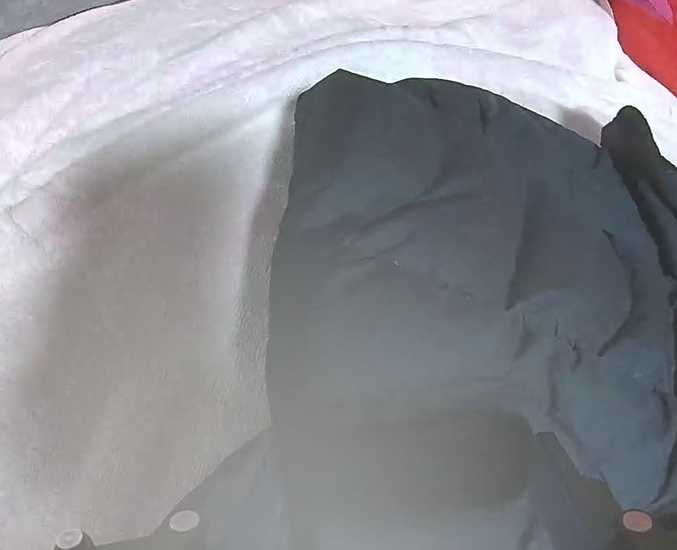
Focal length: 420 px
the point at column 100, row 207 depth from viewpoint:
6 inches
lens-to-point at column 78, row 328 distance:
5 inches
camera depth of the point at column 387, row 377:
4 inches
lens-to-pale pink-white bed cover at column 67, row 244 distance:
6 inches
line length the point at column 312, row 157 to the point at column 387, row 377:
3 inches
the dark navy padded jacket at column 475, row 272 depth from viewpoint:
5 inches
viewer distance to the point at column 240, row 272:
6 inches
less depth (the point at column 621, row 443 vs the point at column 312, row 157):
The point at column 621, row 443
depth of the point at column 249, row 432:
5 inches
